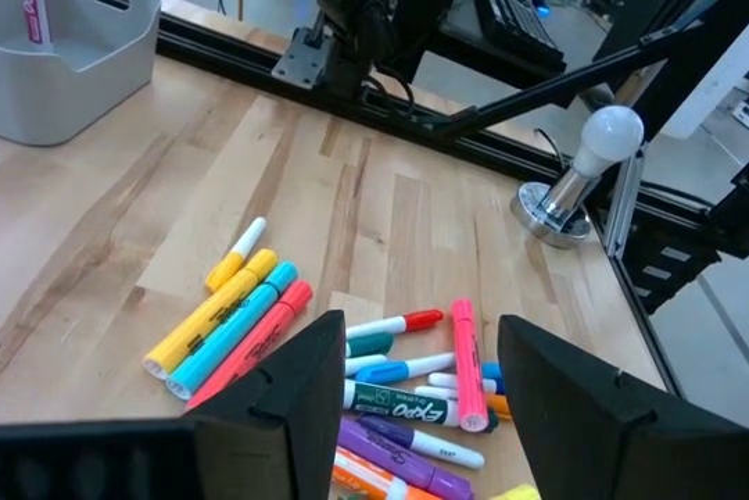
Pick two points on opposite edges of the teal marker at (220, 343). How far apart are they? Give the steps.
Physical span: about 11.9 cm
Endpoints: (173, 393), (295, 267)
Span in pixels = sqrt((295 - 173)^2 + (393 - 267)^2) = 175 px
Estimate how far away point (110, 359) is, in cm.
25.9
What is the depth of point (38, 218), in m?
0.31
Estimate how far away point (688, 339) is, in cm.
192.9
